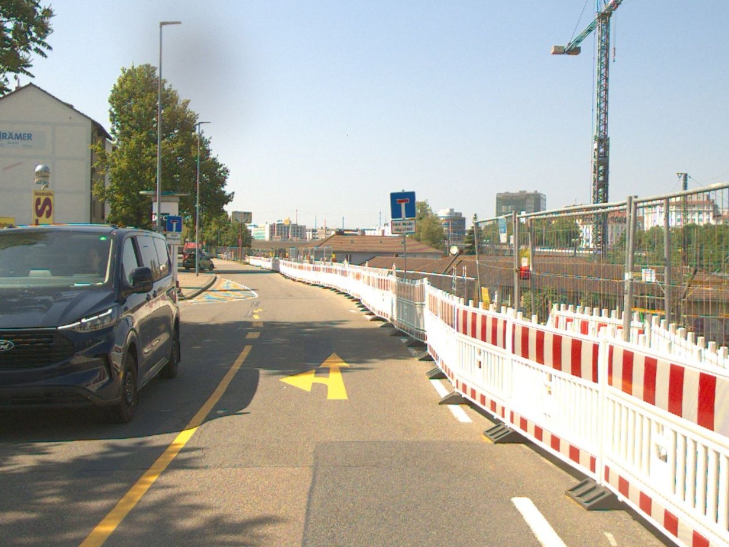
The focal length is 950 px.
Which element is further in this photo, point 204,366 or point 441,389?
point 204,366

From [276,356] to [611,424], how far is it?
9643 mm

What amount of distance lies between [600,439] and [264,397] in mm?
5386

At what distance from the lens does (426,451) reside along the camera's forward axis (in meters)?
7.81

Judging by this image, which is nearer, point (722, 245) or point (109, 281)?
point (722, 245)

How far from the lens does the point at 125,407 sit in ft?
31.0

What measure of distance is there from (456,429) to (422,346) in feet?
26.3

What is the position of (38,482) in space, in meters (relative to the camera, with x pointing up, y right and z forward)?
(-1.43, -2.33, 6.84)

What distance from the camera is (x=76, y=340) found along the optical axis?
8870 millimetres

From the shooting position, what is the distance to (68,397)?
28.9 ft

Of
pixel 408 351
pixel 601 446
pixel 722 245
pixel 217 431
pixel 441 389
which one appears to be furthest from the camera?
pixel 408 351

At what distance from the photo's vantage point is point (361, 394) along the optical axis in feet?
36.6

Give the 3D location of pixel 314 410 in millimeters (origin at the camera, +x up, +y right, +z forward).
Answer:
(-1359, -519, 9964)

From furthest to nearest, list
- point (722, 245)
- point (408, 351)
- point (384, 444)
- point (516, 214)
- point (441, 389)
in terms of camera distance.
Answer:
point (408, 351) → point (441, 389) → point (516, 214) → point (384, 444) → point (722, 245)

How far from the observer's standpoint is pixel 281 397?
434 inches

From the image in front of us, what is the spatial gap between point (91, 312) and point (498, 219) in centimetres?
523

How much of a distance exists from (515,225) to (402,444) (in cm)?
361

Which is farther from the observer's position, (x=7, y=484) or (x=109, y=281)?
(x=109, y=281)

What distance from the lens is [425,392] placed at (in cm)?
1132

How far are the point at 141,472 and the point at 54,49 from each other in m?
14.3

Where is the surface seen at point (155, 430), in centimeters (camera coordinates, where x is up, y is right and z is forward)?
(-139, -195, 890)

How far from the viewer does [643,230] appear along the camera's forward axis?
7218mm

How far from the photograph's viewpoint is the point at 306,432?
8710 millimetres
